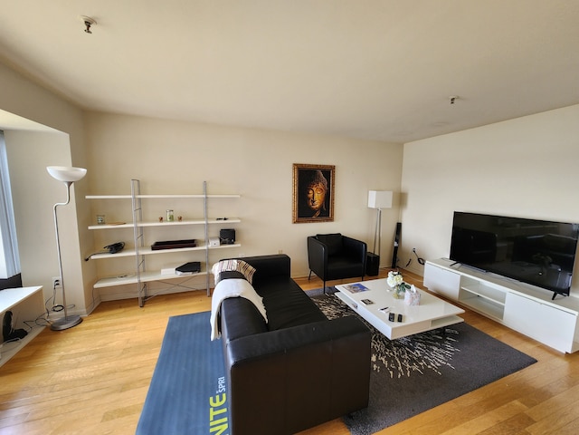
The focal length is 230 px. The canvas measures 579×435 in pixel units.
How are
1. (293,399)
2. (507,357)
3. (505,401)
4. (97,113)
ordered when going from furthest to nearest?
(97,113)
(507,357)
(505,401)
(293,399)

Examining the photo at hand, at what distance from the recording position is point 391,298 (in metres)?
2.58

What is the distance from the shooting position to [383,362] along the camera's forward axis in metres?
2.08

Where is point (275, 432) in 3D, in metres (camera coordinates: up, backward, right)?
(-1.21, -1.30, -0.08)

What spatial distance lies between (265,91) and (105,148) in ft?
7.47

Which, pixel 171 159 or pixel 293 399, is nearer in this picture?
pixel 293 399

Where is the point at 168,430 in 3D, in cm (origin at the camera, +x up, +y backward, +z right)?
(-134, -146, -77)

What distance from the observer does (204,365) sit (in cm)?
200

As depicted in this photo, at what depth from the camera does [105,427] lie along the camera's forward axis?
149 centimetres

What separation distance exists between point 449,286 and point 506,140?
2.01m

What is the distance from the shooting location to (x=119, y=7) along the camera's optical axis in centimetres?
118

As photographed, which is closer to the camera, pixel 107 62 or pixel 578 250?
pixel 107 62

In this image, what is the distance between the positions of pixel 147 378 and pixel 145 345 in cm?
47

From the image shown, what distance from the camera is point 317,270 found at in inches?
140

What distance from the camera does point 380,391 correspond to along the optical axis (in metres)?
1.78

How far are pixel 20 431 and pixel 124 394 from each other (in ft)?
1.76

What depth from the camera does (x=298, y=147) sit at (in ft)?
12.4

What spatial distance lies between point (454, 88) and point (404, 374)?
8.20 ft

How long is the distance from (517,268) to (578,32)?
7.73 feet

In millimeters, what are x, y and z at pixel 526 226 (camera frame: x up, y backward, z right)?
(-96, -2590, 2660)

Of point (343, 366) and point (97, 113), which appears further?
point (97, 113)

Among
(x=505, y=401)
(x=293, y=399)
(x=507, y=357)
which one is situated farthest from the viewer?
(x=507, y=357)

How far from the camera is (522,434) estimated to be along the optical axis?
1459 millimetres
